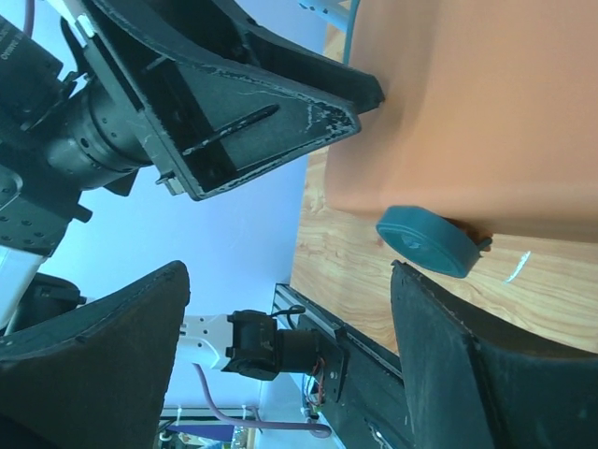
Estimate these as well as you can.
<question>Estimate the distance between the camera and point <360, 404>. In millimeters, please.</question>
<answer>479 mm.</answer>
<question>Estimate the distance between the camera and point <352, 44>. In millimeters, please.</question>
<answer>239 mm.</answer>
<question>Estimate the distance between the camera and point <119, 182>. In millimeters, please.</question>
<answer>274 mm.</answer>
<question>Estimate the distance between the camera and point <316, 310>. In millimeters, please.</question>
<answer>665 mm.</answer>
<question>Estimate the distance between the camera and point <185, 154>. In millimeters, please.</question>
<answer>182 mm.</answer>
<question>Estimate the distance between the camera and point <53, 38>. In millimeters, please.</question>
<answer>751 mm.</answer>
<question>Range to point <167, 29> in millimeters?</question>
<answer>168 mm.</answer>
<question>Distance between point <352, 44> and point <185, 154> please
In millimeters, please.</question>
<answer>127 mm.</answer>
